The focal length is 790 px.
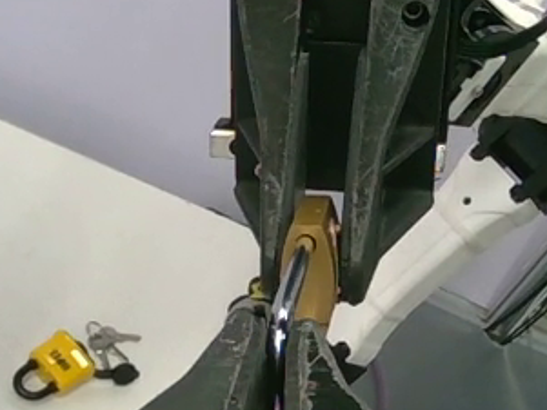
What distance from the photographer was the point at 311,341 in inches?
4.94

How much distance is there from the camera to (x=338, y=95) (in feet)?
0.78

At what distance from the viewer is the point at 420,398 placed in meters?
0.84

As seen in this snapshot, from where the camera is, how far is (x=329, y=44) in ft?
0.77

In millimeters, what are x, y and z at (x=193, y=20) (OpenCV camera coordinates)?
(-83, -194, 846)

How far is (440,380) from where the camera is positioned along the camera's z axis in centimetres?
86.9

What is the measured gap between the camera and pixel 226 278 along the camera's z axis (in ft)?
2.81

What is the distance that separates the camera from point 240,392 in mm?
104

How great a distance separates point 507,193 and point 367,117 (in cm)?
40.7

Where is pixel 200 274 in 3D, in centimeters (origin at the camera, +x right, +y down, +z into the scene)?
(-7.6, 7.6, 84.7)

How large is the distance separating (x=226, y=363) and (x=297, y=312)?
0.180 feet

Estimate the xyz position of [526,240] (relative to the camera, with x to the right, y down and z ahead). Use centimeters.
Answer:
(30.6, 4.3, 93.5)

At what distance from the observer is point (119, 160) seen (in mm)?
968

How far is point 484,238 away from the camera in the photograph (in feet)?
1.97

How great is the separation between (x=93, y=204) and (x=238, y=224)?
19.2 centimetres
